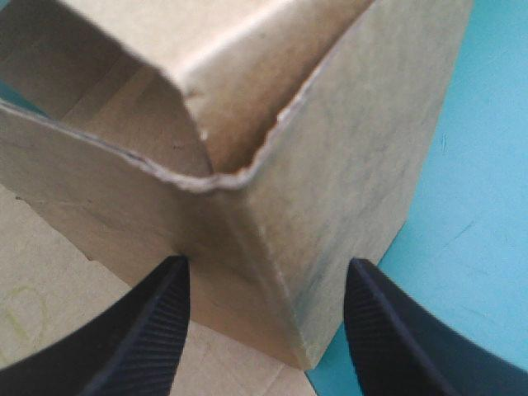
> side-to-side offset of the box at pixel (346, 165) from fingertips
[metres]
right: 0.021 meters
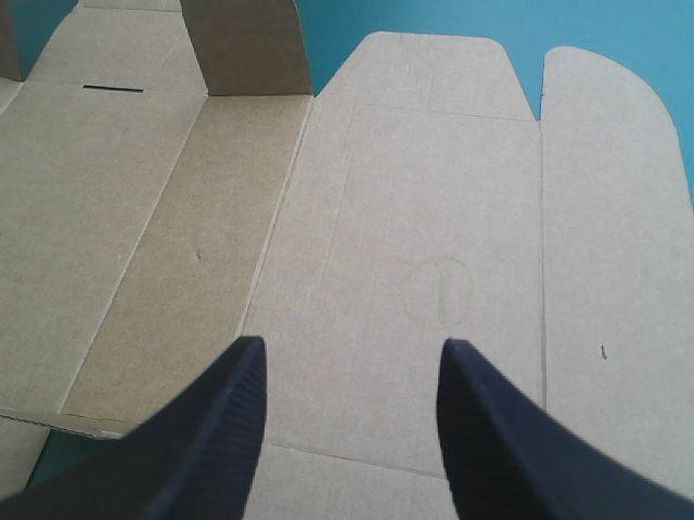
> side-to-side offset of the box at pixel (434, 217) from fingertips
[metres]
right: 0.062 meters
